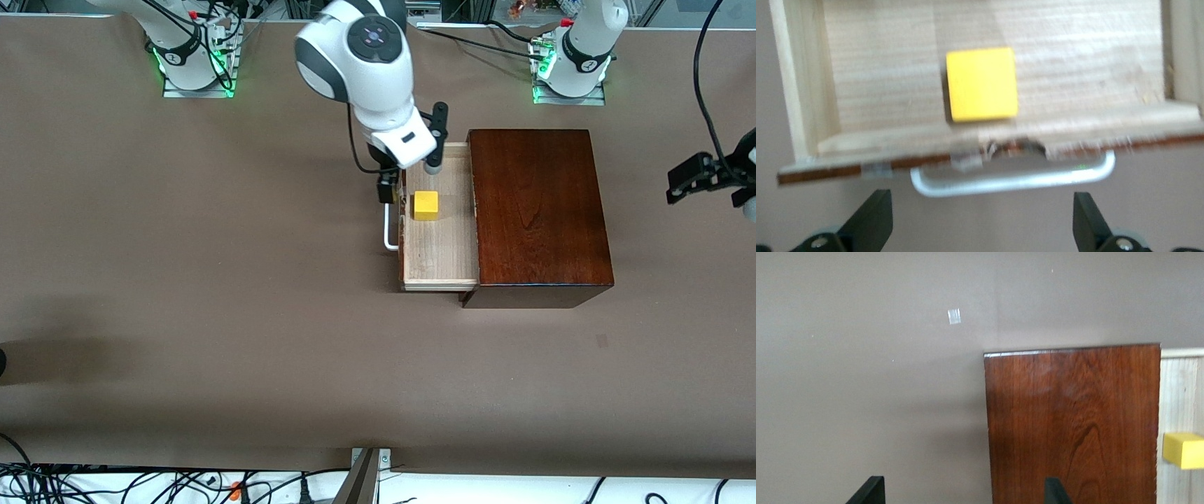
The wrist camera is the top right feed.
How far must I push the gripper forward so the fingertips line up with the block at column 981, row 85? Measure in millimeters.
79 millimeters
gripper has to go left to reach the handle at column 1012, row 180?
no
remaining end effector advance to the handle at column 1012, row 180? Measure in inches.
5.3 inches
